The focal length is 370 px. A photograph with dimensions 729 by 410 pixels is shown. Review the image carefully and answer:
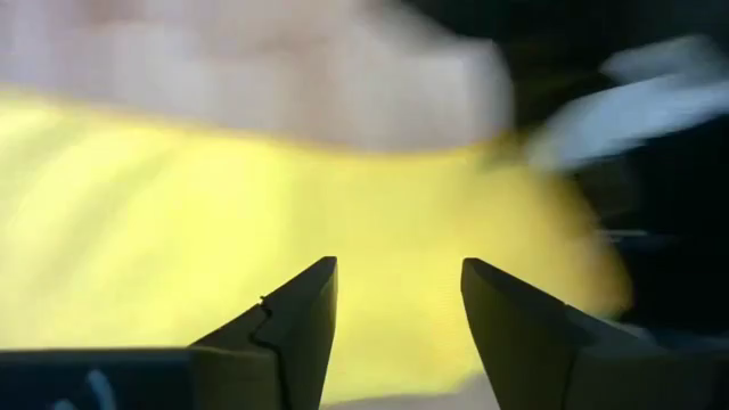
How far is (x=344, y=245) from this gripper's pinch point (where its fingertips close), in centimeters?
11.5

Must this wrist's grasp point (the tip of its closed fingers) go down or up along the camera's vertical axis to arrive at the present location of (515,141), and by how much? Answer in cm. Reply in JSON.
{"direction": "up", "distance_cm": 5.7}

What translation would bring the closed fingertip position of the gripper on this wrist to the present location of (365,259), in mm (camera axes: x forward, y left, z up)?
(114, 12, -12)

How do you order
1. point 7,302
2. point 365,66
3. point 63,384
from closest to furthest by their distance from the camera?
point 63,384, point 7,302, point 365,66

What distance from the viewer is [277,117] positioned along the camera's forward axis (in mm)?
239

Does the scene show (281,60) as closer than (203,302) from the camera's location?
No

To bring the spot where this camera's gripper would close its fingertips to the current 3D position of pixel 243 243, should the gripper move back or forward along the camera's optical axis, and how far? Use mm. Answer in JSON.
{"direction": "forward", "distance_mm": 87}

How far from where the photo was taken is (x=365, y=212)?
23.7cm

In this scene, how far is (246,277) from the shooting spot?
191 millimetres

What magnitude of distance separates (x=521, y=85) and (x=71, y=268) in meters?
0.22

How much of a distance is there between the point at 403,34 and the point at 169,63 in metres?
0.21

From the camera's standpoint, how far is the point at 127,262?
0.17 meters

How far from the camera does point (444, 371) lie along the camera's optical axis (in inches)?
8.44

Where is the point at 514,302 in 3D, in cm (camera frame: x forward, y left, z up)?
(7.5, -3.0, -1.9)

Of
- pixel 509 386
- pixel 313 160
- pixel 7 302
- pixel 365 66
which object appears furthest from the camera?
pixel 365 66

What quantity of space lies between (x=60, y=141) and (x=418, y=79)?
258 mm

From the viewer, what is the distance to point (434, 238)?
9.84 inches

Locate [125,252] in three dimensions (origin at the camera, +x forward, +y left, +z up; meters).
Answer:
(0.169, 0.112, -0.020)

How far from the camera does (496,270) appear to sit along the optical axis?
0.314 ft

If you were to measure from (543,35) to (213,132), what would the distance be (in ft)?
0.58

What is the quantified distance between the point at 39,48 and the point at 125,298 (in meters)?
0.14

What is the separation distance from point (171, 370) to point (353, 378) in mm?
171

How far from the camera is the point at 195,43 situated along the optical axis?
0.23 metres

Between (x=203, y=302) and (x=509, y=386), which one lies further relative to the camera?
(x=203, y=302)

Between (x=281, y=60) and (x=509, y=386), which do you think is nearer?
(x=509, y=386)

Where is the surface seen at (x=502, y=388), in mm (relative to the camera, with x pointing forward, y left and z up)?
(82, -30, -40)

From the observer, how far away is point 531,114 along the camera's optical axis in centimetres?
19.3
